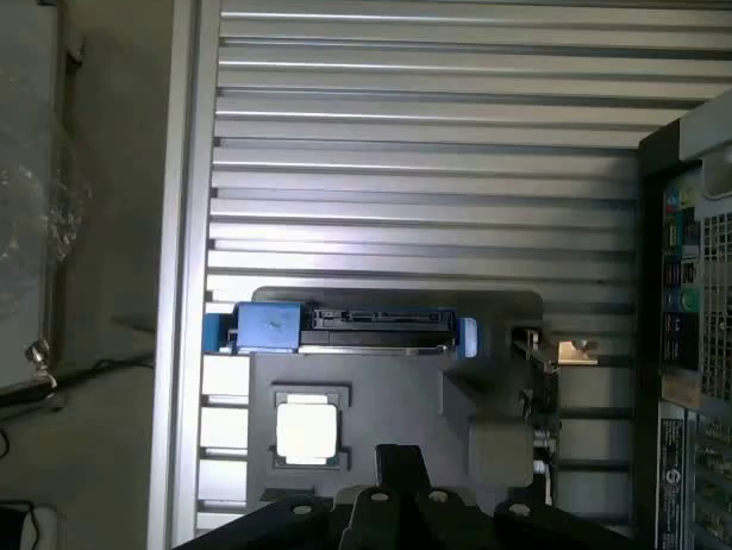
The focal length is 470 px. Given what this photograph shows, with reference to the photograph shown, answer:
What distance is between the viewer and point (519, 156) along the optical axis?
362 millimetres

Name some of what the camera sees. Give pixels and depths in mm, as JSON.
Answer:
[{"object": "slatted table", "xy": [421, 144], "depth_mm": 364}, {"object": "gpu", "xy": [540, 405], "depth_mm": 286}]

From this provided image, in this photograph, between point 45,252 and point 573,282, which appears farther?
point 45,252

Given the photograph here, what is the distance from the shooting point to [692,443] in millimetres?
326

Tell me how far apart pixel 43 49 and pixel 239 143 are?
1.119m

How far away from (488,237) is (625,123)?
13.9cm

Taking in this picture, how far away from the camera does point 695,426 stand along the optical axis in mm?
324

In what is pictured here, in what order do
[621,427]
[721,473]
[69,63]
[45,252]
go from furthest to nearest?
[69,63] → [45,252] → [621,427] → [721,473]

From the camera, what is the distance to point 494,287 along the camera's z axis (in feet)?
1.172

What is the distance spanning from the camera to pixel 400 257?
0.359 m

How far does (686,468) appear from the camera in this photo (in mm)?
329

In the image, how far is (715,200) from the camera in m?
0.289

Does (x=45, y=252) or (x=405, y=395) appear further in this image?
(x=45, y=252)

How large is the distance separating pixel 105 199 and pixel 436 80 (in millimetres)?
1129

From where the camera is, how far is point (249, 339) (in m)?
0.193

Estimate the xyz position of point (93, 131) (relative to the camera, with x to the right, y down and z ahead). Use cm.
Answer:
(-72.8, -38.3, 123.5)

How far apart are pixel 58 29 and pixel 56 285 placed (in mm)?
640

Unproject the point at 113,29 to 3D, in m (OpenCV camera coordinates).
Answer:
(-0.685, -0.668, 1.257)
